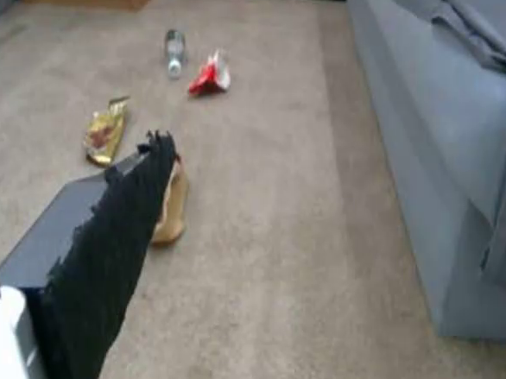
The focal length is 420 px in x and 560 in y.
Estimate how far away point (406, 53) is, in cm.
71.6
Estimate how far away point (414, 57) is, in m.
0.662
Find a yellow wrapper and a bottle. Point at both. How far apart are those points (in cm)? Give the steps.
Yellow wrapper: pixel (104, 133), depth ≈ 89.6 cm
Bottle: pixel (173, 42), depth ≈ 120.8 cm
Offset across the image ≈ 21.1 cm
Depth offset = 120.8 - 89.6 = 31.2 cm
Straight-line distance = √(offset across the image² + depth offset²) = √(21.1² + 31.2²) = 37.7 cm
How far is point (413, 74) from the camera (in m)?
0.667
